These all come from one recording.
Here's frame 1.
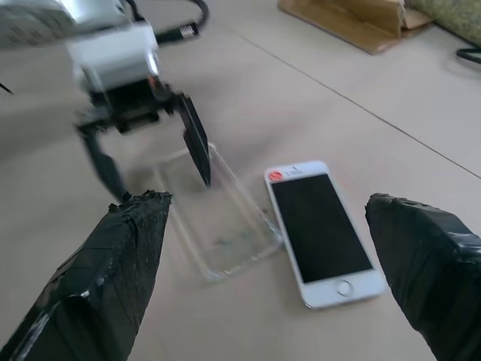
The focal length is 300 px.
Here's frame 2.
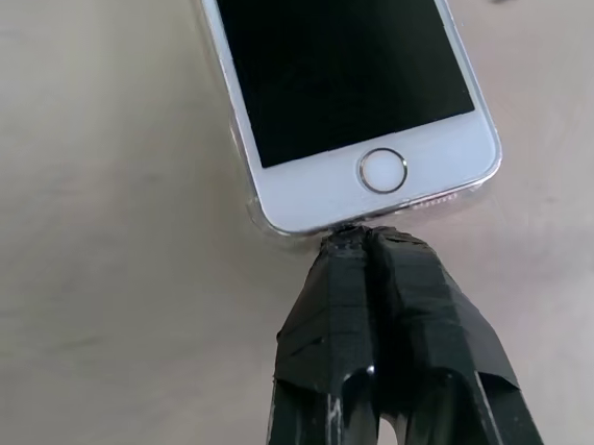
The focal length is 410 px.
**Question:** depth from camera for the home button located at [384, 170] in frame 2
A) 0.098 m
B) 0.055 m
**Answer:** A

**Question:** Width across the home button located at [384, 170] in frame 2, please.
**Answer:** 0.011 m

